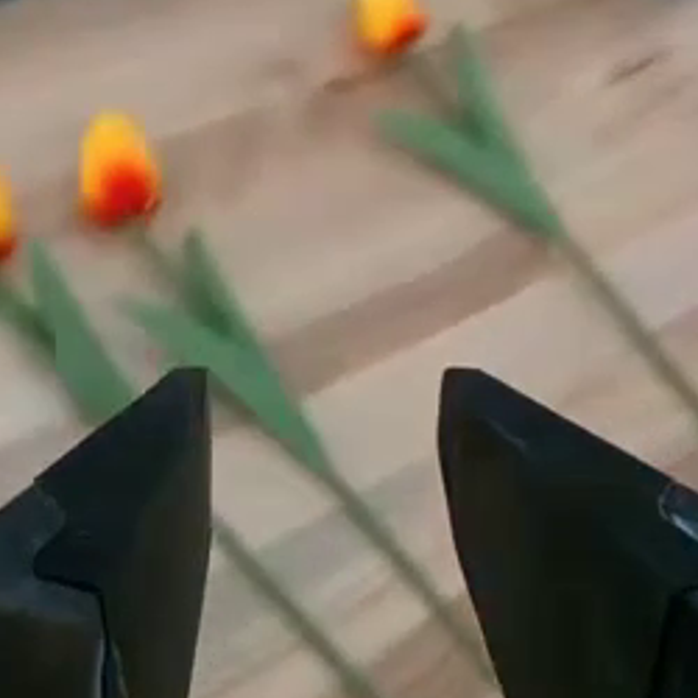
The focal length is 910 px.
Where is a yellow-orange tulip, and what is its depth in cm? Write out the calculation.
Location: (118, 168)
Edge pixels: (114, 112), (124, 220)
Span in pixels = √((124 - 114)² + (220 - 112)²) = 108 px
Real span ≈ 4.6 cm
Depth = focal length · real span / span in pixels = 910 · 4.6 / 108 = 38.8 cm
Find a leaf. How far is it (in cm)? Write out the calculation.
Location: (194, 344)
Edge pixels: (147, 302), (323, 444)
Span in pixels = √((323 - 147)² + (444 - 302)²) = 226 px
Real span ≈ 9.2 cm
Depth = focal length · real span / span in pixels = 910 · 9.2 / 226 = 37.0 cm
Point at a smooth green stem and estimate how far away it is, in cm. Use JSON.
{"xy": [325, 651], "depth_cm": 33.7}
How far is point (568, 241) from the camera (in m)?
0.432
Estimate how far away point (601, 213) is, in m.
0.442
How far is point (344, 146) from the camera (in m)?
0.426
